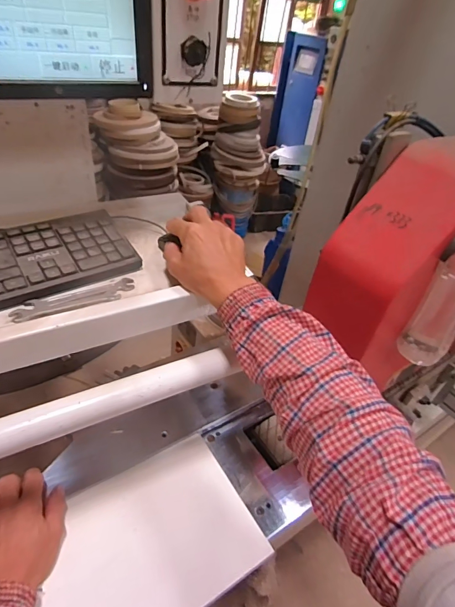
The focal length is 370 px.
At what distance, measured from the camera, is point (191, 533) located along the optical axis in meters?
0.480

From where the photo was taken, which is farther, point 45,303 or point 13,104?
point 13,104

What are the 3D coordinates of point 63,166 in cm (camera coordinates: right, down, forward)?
(-24.3, -20.3, 55.4)

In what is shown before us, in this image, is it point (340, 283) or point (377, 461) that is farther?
point (340, 283)

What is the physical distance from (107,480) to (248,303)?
34.0cm

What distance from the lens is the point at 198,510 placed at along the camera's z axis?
0.503 metres

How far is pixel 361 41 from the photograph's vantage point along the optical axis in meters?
0.709

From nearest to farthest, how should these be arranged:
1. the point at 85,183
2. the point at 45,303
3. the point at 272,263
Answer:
the point at 45,303 < the point at 85,183 < the point at 272,263

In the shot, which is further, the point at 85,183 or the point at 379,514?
the point at 85,183

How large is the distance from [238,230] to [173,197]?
79.73 inches

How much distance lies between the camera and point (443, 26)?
1.957 feet

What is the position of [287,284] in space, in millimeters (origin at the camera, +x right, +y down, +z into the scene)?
(172, -55, 1074)

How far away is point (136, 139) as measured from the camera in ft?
6.059

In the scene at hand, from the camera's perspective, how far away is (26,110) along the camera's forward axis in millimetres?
494

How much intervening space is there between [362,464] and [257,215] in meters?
2.456

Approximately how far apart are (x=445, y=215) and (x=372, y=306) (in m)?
0.131

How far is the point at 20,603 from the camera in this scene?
1.199ft

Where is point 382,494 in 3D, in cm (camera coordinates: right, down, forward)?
(11.7, 14.5, 28.2)

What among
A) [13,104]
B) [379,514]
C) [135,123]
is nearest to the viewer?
[379,514]

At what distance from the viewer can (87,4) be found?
1.257 ft

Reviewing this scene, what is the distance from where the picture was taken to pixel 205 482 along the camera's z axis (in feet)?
1.760

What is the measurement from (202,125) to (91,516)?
2405 mm

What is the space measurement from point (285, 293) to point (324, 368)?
0.741 m
